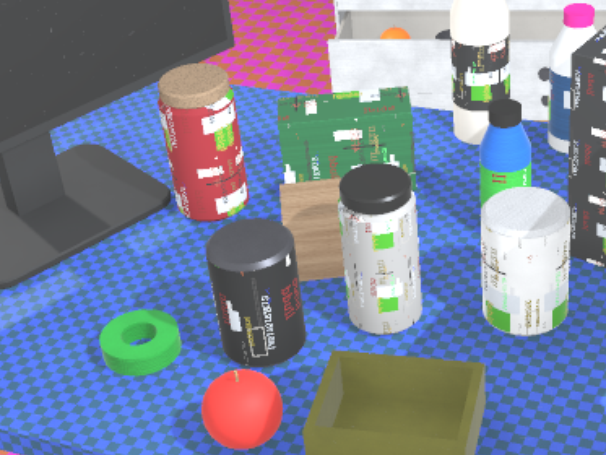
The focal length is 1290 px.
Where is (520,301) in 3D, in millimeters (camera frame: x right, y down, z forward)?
(183, 62, 1077)

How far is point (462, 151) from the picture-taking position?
1.361 meters

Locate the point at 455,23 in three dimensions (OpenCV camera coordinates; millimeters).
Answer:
(154, -205, 1306)

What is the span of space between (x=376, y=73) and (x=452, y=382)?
1.722m

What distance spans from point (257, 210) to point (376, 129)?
147 millimetres

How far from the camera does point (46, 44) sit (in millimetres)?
1257

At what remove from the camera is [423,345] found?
3.629 feet

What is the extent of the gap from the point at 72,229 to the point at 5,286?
0.096m

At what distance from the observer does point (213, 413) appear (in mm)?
994

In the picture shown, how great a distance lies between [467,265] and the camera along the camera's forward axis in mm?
1194

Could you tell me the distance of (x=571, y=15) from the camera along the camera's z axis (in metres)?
1.266

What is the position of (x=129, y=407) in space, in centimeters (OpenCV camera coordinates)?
(-14.6, 15.0, 107.9)

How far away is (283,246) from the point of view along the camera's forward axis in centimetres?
105.8

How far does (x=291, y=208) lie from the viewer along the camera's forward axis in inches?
46.14

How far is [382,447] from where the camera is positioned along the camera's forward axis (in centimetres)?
95.8
